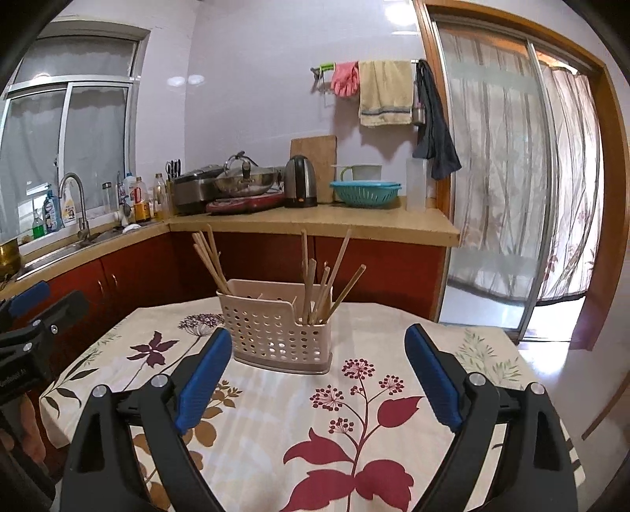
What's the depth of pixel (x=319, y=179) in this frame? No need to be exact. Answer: 114 cm
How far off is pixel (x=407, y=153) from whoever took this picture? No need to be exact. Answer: 101 cm
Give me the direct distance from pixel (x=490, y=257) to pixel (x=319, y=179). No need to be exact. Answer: 106 cm
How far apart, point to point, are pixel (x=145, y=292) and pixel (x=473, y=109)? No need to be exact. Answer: 189 cm
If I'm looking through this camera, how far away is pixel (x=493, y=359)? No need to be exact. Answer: 36 cm
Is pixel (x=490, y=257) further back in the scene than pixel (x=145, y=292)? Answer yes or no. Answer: yes
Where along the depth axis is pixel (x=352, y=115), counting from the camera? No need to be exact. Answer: 103 cm
